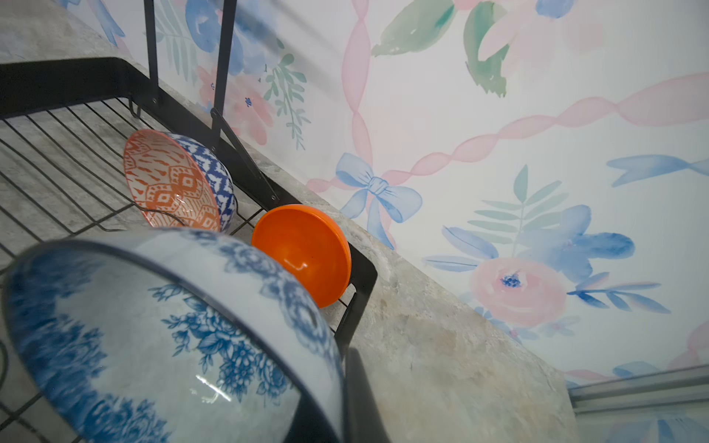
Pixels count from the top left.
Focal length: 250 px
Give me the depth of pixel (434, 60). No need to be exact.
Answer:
28 cm.
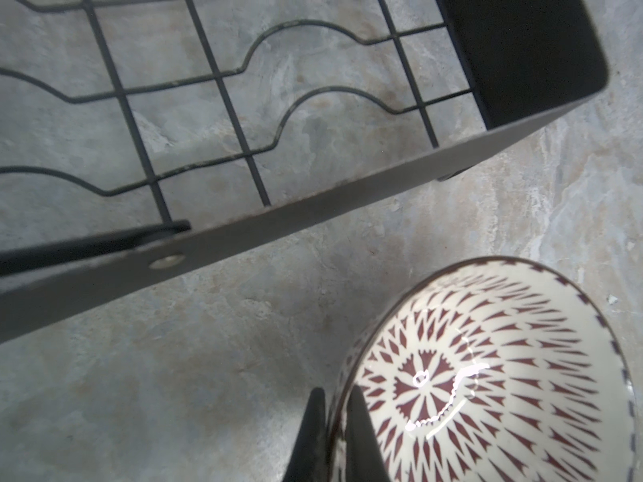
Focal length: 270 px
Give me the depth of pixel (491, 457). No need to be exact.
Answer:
12 cm.
